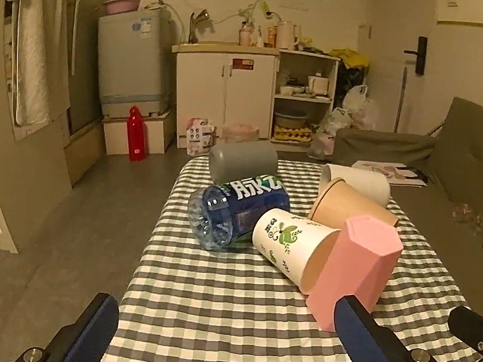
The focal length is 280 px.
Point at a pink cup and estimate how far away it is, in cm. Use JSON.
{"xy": [364, 256], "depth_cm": 18.7}
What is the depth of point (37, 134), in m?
1.11
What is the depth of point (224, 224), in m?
0.30
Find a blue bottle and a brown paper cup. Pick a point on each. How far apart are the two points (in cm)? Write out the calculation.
Blue bottle: pixel (222, 212), depth ≈ 29.6 cm
Brown paper cup: pixel (339, 202), depth ≈ 28.7 cm
Gap across the image ≈ 12.7 cm
Depth gap = 29.6 - 28.7 = 0.9 cm
Distance = √(gap across the image² + depth gap²) = √(12.7² + 0.9²) = 12.7 cm
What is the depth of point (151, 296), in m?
0.26
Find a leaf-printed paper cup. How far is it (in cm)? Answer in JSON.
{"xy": [298, 245], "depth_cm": 24.8}
